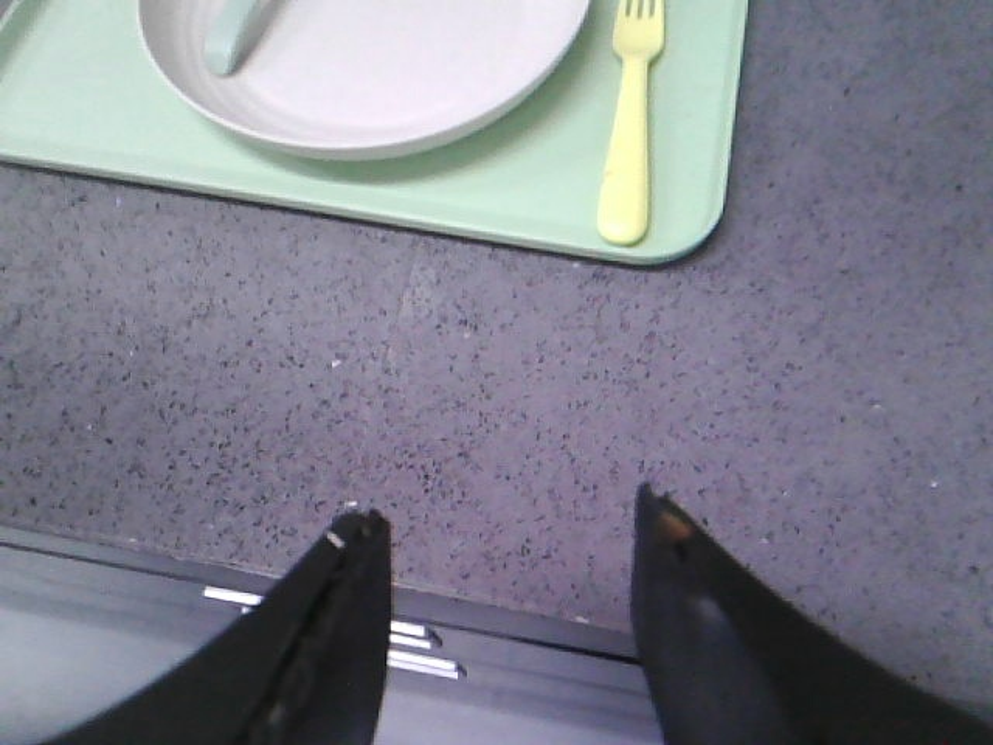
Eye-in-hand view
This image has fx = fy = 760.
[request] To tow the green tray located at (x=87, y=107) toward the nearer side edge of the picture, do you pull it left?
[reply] yes
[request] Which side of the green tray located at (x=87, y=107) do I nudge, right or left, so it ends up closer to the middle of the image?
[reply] left
